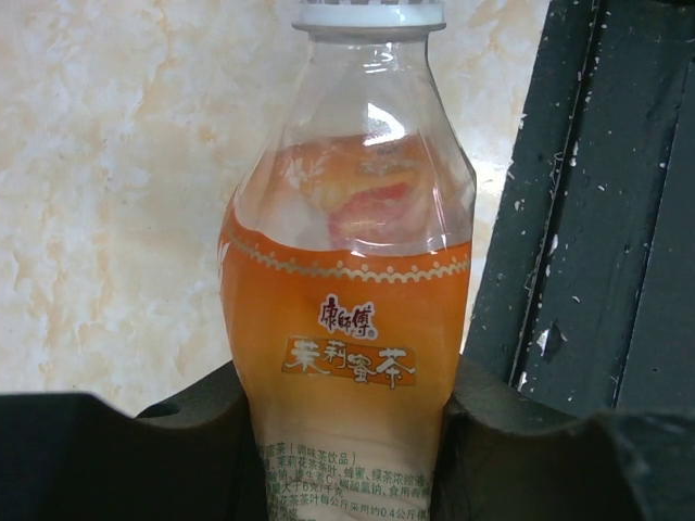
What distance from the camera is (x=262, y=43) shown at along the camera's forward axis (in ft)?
1.089

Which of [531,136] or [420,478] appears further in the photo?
[531,136]

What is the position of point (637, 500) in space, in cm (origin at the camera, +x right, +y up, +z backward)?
(1.9, -1.6, -3.0)

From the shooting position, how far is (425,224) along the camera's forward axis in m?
0.082

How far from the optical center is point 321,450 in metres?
0.082

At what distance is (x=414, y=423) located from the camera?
0.079 meters

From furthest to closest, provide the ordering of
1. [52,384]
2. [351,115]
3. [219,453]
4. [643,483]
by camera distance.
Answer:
[52,384]
[351,115]
[219,453]
[643,483]

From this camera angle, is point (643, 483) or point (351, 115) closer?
point (643, 483)

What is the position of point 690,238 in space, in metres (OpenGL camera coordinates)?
(0.226, 0.015, -0.306)

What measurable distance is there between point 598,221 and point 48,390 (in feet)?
1.265

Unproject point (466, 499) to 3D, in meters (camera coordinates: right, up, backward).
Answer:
(0.017, -0.034, -0.066)

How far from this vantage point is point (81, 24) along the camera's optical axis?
337mm

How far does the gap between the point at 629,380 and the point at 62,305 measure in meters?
0.378

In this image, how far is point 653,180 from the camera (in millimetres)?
312

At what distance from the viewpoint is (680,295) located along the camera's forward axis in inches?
11.89

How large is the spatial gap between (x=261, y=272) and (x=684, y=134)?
1.134ft

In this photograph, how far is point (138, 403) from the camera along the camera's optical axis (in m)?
0.310

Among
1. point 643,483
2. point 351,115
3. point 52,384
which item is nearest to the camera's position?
point 643,483

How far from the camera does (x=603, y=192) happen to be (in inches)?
12.28

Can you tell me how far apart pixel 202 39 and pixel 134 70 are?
0.053 m

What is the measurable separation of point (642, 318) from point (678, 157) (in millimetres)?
111

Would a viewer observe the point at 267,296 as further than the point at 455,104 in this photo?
No
